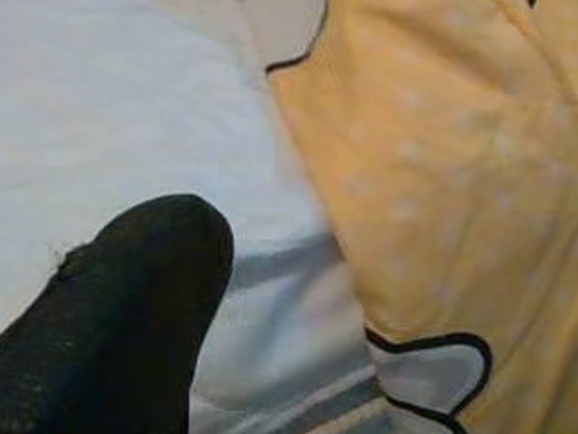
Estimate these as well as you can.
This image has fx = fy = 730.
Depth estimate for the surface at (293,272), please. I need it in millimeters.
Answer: 364
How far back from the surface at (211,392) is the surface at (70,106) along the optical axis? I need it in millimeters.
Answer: 93
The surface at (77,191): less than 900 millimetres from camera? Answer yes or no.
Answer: Yes.
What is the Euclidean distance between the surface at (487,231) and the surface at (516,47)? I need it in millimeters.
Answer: 94
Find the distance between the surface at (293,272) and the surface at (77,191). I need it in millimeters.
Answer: 125
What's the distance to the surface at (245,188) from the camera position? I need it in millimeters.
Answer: 385
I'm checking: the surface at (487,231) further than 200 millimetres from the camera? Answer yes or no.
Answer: Yes.
